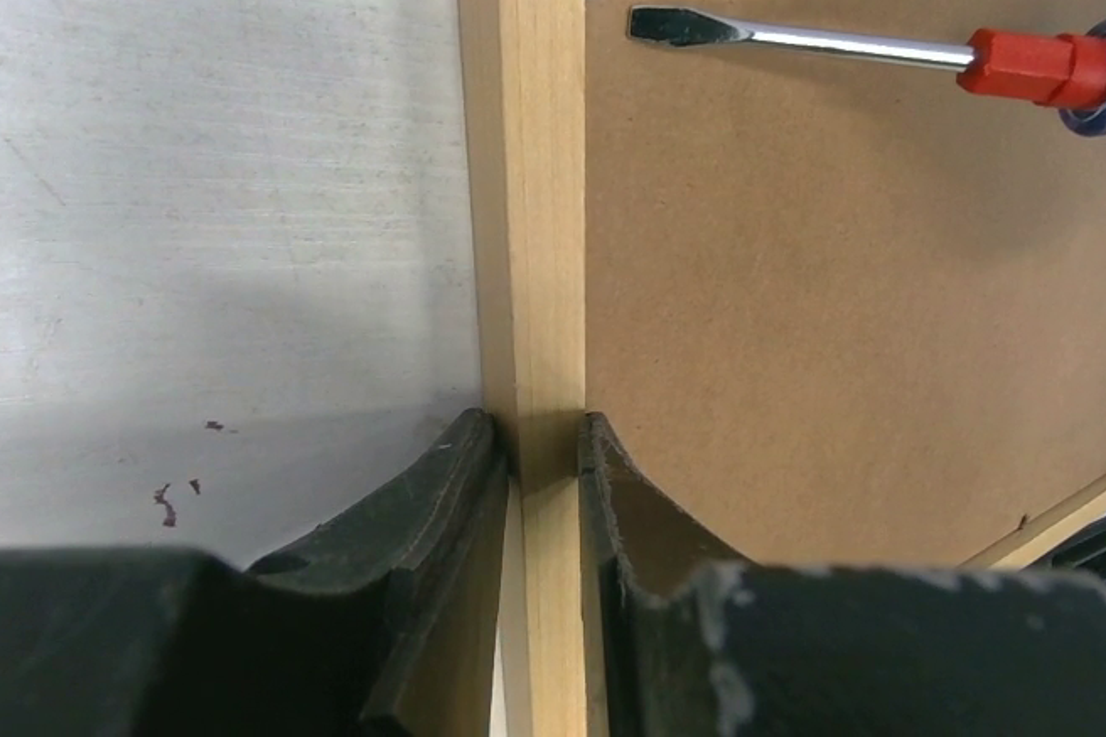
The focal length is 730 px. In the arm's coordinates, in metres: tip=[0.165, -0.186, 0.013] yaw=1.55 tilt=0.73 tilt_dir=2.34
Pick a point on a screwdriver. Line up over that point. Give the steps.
Screwdriver: pixel (1088, 75)
Where the gripper would land: (535, 424)
Offset right in the image: about 0.091 m
Offset up in the image: about 0.068 m
Image right, in the arm's axes = (cos(yaw), sin(yaw)) = (cos(1.55), sin(1.55)) = (0.021, 1.000)
Image up, in the arm's axes = (-sin(yaw), cos(yaw)) = (-1.000, 0.021)
Move = offset right * image right + offset up * image up = 0.091 * (0.021, 1.000) + 0.068 * (-1.000, 0.021) = (-0.066, 0.092) m
Target = tip + move = (0.165, -0.186) + (-0.066, 0.092) = (0.099, -0.094) m
Length of the move = sqrt((-0.066)^2 + 0.092^2) = 0.113 m
Lined up before moving (within 0.02 m)? 0.113 >= 0.02, so no
